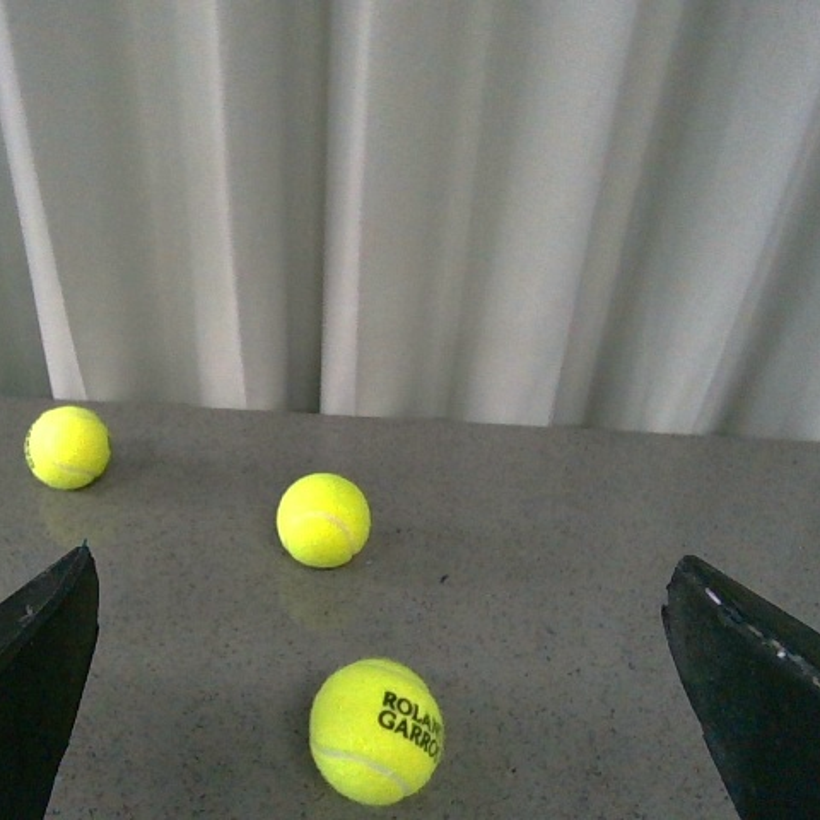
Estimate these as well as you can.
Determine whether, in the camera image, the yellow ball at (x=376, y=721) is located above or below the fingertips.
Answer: below
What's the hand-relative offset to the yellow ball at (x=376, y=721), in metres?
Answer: right by 0.021 m; down by 0.218 m; forward by 0.132 m
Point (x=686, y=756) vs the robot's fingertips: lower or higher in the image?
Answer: lower
